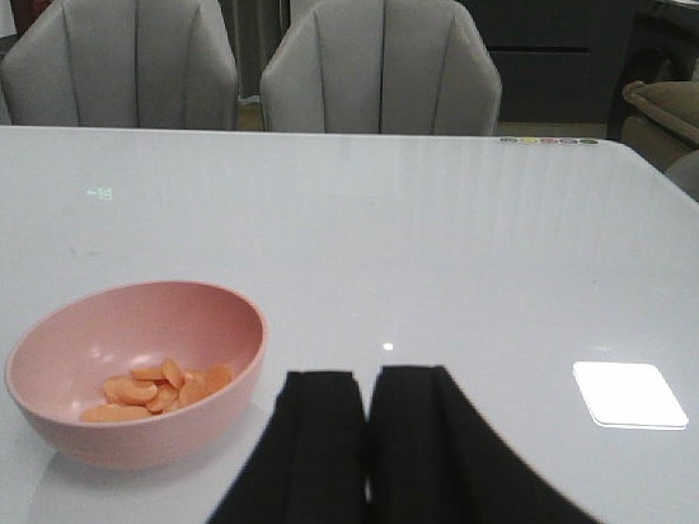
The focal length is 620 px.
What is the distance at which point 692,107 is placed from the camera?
1.382 m

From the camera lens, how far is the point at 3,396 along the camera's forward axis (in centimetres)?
39.3

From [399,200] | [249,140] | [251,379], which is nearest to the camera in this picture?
[251,379]

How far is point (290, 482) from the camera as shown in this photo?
0.285 ft

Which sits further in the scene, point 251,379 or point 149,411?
point 149,411

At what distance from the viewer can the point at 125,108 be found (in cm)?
136.0

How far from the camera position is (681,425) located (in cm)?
37.9

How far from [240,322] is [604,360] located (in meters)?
0.248

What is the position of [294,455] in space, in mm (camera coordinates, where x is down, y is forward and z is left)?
(28, 92, 8)

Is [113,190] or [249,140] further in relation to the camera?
[249,140]

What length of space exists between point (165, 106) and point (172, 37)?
142mm

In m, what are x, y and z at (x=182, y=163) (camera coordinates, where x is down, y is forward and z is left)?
(-0.123, 0.781, 0.209)

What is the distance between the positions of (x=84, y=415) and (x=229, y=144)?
556 mm

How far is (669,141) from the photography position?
1.411 m

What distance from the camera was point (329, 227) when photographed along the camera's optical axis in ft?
2.042

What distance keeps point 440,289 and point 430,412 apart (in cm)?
41.8

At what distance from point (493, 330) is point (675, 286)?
180mm

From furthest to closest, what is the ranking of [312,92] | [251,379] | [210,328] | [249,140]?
[312,92], [249,140], [210,328], [251,379]

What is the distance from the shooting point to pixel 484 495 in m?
0.080

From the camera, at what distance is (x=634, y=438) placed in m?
0.369

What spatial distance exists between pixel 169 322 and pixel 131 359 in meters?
0.031

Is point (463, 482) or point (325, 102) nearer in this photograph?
point (463, 482)

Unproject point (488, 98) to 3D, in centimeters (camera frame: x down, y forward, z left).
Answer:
(-31.1, 118.5, -26.5)
